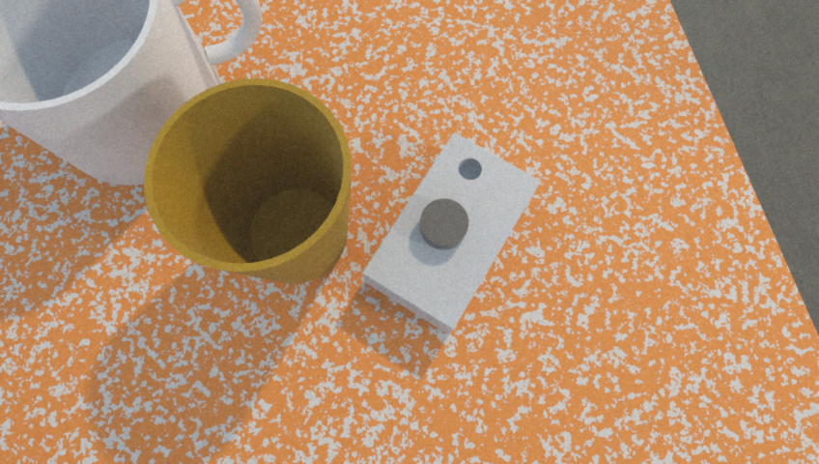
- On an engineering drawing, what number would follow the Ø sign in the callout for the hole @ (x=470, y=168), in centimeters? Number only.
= 1.2
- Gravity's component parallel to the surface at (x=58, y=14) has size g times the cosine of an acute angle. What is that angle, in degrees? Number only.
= 1
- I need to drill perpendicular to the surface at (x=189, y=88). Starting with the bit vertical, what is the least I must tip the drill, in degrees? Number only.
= 89
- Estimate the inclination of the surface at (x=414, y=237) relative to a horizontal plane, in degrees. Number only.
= 1
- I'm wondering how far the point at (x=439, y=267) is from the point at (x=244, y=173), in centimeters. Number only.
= 10.6
